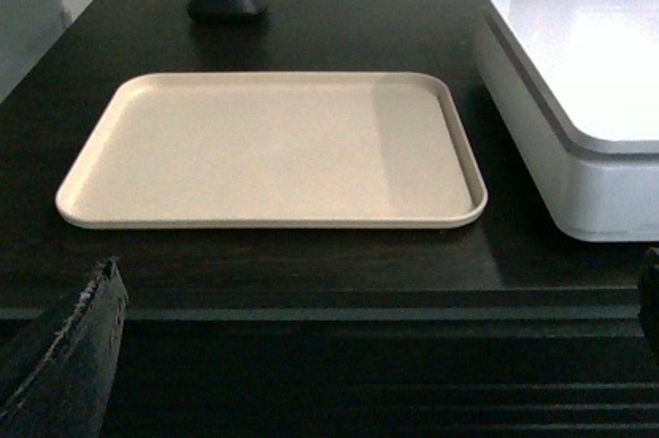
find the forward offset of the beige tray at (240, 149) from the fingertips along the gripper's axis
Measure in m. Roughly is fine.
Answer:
0.36
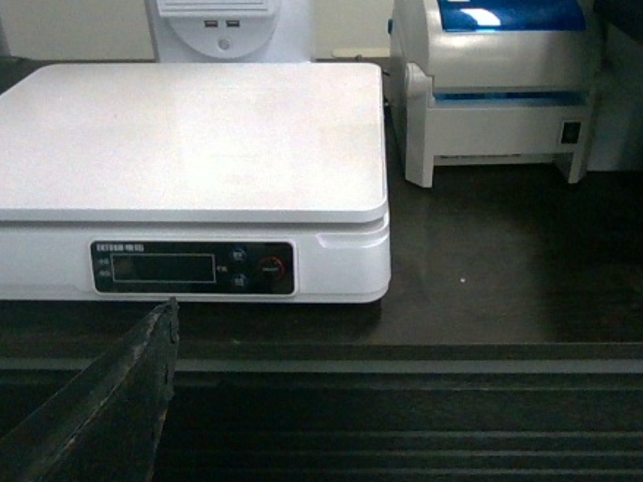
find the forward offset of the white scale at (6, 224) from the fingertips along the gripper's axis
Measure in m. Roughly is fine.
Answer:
0.24
